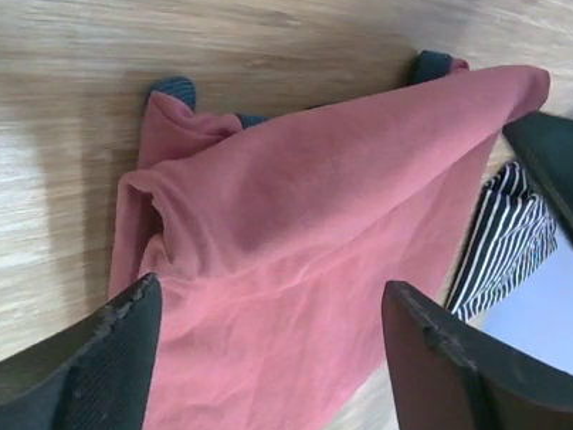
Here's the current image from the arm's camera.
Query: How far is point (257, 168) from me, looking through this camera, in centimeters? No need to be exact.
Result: 18 centimeters.
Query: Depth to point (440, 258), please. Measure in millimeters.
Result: 364 millimeters.
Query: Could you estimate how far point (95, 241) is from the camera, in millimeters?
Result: 200 millimeters.
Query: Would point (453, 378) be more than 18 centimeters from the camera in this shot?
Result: No.
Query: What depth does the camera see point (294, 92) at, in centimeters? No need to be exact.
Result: 24 centimeters.
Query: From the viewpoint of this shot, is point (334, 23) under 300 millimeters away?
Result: Yes.
